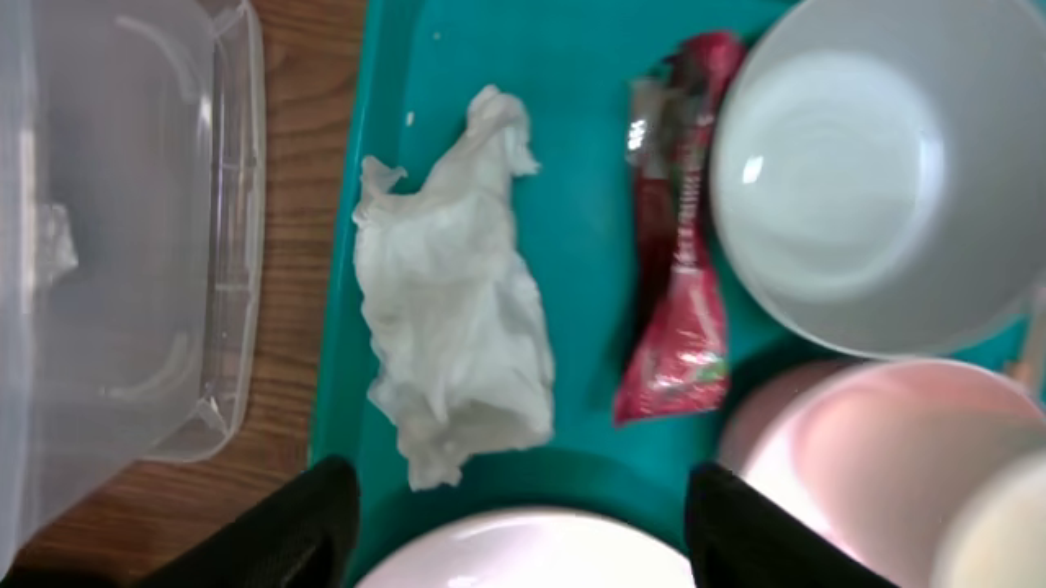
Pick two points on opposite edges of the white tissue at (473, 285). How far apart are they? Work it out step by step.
Physical span ≈ 6.2 cm
Edge pixels: (364, 295), (534, 281)
Span in pixels = √((534 − 364)² + (295 − 281)²) = 171 px
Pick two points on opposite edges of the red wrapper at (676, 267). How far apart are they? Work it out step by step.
Physical span ≈ 13.1 cm
Edge pixels: (669, 415), (688, 41)
Span in pixels = √((688 − 669)² + (415 − 41)²) = 374 px
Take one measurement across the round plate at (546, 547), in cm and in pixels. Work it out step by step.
Physical span ≈ 10.4 cm
Edge pixels: (402, 547), (670, 547)
Span in pixels = 670 − 402 = 268 px
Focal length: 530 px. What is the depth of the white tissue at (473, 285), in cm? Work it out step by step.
Depth = focal length × physical span ÷ span in pixels = 530 × 6.2 ÷ 171 = 19.2 cm
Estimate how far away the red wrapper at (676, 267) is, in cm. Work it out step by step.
Depth = focal length × physical span ÷ span in pixels = 530 × 13.1 ÷ 374 = 18.6 cm
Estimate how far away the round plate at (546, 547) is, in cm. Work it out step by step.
Depth = focal length × physical span ÷ span in pixels = 530 × 10.4 ÷ 268 = 20.6 cm
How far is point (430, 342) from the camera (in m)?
0.19
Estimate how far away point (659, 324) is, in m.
0.18
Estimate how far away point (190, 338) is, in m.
0.21
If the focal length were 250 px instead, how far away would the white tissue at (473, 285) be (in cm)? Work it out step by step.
Depth = focal length × physical span ÷ span in pixels = 250 × 6.2 ÷ 171 = 9.1 cm
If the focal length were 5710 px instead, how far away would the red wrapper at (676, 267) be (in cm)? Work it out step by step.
Depth = focal length × physical span ÷ span in pixels = 5710 × 13.1 ÷ 374 = 200.0 cm
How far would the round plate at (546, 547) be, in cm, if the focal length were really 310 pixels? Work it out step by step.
Depth = focal length × physical span ÷ span in pixels = 310 × 10.4 ÷ 268 = 12.0 cm
